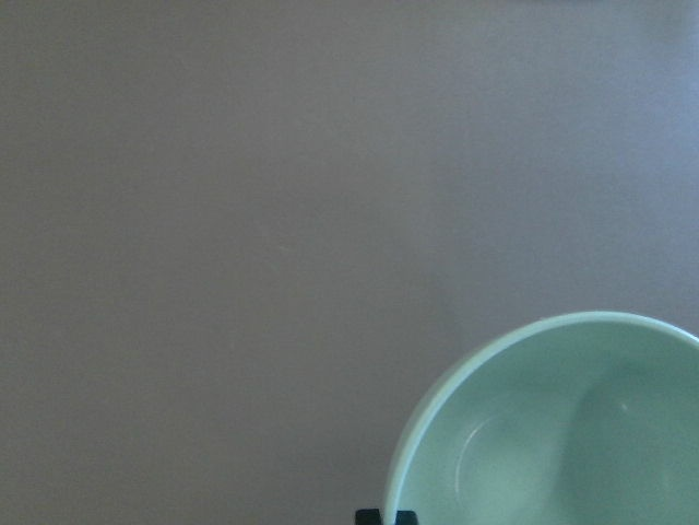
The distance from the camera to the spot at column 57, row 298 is 216 millimetres.
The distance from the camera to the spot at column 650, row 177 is 275 millimetres.
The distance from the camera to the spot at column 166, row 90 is 227 millimetres.
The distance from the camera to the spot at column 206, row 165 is 230 millimetres.
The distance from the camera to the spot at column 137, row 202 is 223 millimetres.
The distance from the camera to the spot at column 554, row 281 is 262 millimetres.
